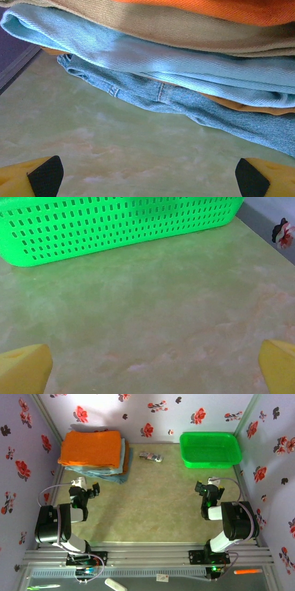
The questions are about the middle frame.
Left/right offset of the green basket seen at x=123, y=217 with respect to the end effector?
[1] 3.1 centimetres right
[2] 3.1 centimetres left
2

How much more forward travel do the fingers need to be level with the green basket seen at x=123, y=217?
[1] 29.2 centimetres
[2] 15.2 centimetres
2

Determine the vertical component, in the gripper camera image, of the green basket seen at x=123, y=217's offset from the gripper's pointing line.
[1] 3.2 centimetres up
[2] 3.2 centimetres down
1

